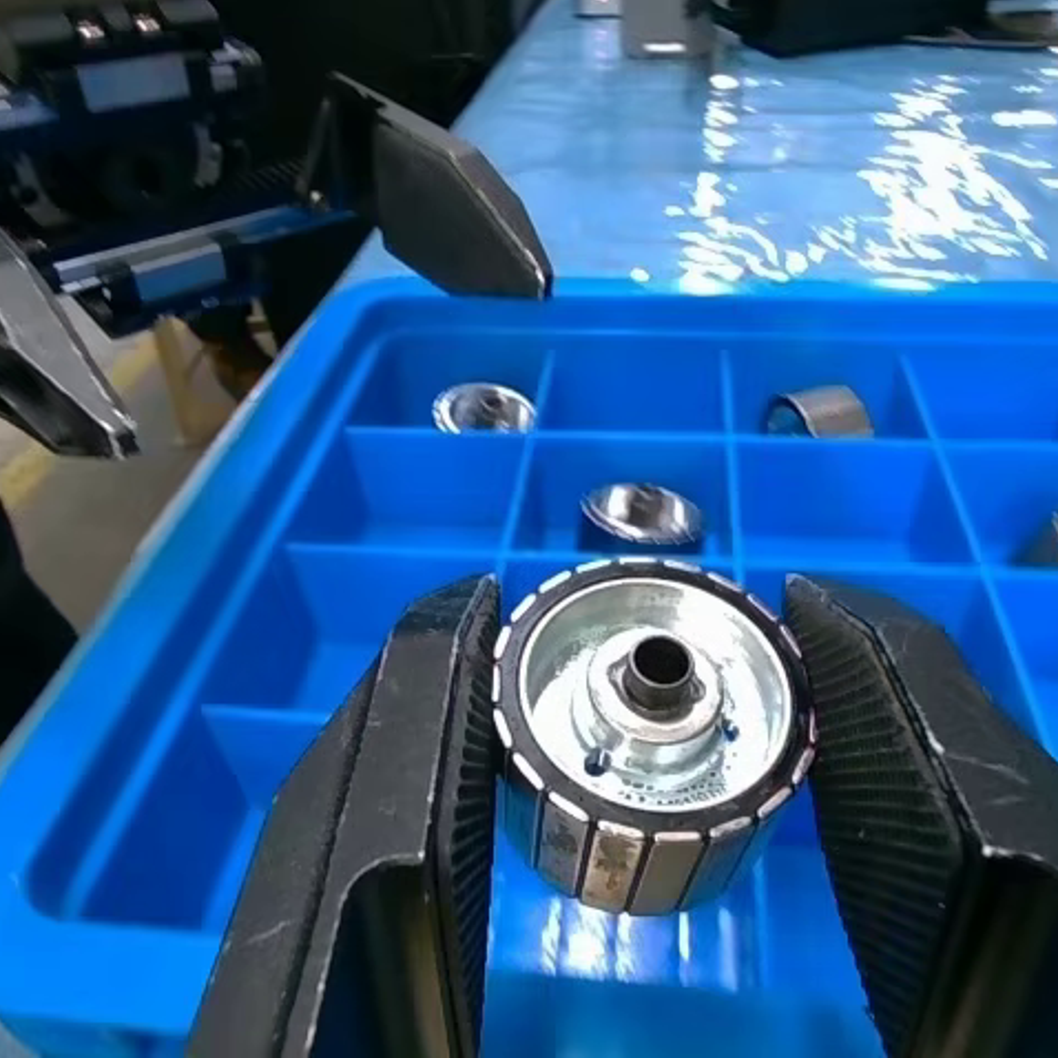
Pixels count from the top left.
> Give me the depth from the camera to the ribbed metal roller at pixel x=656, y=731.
The depth is 8.2 cm.
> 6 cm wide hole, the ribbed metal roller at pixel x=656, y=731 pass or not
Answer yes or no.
Yes
